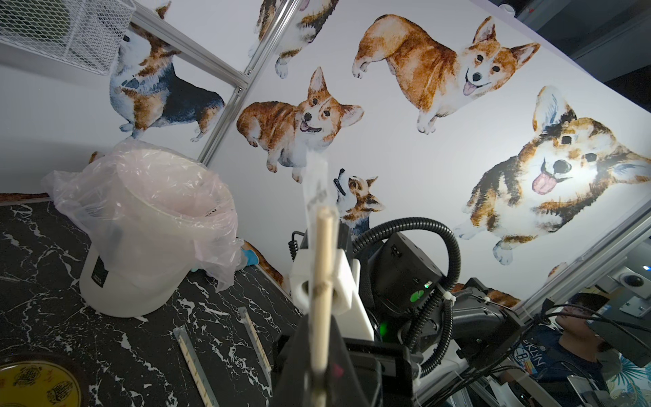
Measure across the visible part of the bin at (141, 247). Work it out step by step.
True size ≈ 27.1 cm
Edges: (121, 142), (172, 293)
Apparent size = √((172 - 121)² + (293 - 142)²) = 159 px
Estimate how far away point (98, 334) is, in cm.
37.4
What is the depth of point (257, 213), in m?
0.818
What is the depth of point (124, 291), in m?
0.377
